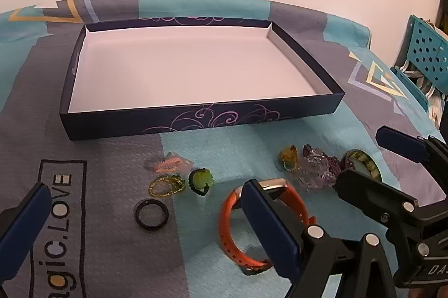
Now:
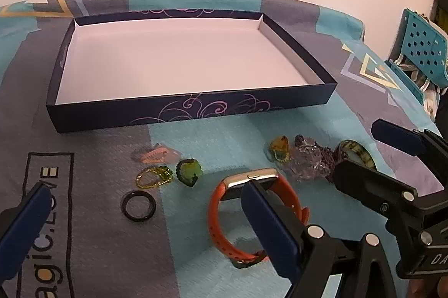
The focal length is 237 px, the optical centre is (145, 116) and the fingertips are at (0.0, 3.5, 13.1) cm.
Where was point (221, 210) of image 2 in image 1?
[232, 218]
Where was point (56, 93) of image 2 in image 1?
[68, 101]
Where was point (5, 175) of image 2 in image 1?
[18, 181]
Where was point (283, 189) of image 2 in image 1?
[291, 198]
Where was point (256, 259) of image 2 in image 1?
[265, 267]
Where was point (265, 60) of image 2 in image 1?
[275, 69]
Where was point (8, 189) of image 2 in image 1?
[20, 195]
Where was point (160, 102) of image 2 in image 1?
[172, 111]
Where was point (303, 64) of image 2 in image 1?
[311, 73]
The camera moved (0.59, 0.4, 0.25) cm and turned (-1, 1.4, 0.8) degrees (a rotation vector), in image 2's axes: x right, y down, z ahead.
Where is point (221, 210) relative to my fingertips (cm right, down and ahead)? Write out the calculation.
Match in image 1: (232, 218)
Lens distortion: too large to triangulate
Estimated depth ~ 14.7 cm
Right of the camera ~ 5.2 cm
Down from the camera ~ 6.4 cm
From the fingertips = (right, down, depth) - fingertips = (5.2, 6.4, 14.7) - (0.0, 3.5, 13.1) = (5.2, 2.9, 1.6) cm
Would the fingertips close on that exact spot? no
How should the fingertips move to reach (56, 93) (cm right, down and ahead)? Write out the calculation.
Match in image 1: (68, 101)
Lens distortion: small
Corrected for the turn = (68, 101) rotated by (1, -1.4, -0.8) degrees = (61, 98)
Disparity in x = 61 - 56 = 5 px, too small to triangulate
Estimated depth ~ 19.8 cm
Right of the camera ~ -7.9 cm
Down from the camera ~ -2.0 cm
From the fingertips = (right, down, depth) - fingertips = (-7.9, -2.0, 19.8) - (0.0, 3.5, 13.1) = (-7.9, -5.5, 6.7) cm
Would the fingertips close on that exact spot? no
